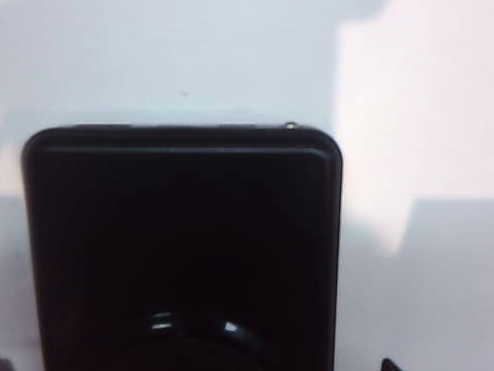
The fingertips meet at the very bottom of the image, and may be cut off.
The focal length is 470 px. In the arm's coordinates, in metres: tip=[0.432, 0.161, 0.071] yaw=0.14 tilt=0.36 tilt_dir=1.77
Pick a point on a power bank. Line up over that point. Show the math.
Power bank: pixel (181, 259)
Spot straight below the gripper: (200, 340)
Gap right in the image ≈ -0.004 m
Gap up in the image ≈ 0.019 m
Image right, in the arm's axes = (cos(yaw), sin(yaw)) = (cos(0.14), sin(0.14)) = (0.990, 0.140)
Image up, in the arm's axes = (-sin(yaw), cos(yaw)) = (-0.140, 0.990)
Move = gap right × image right + gap up × image up = -0.004 × (0.990, 0.140) + 0.019 × (-0.140, 0.990) = (-0.007, 0.018) m
Target = tip + move = (0.432, 0.161) + (-0.007, 0.018) = (0.425, 0.179) m
Distance to move = √((-0.007)² + 0.018²) = 0.019 m
Lined up before the move (within 0.02 m)? 0.019 < 0.02, so yes
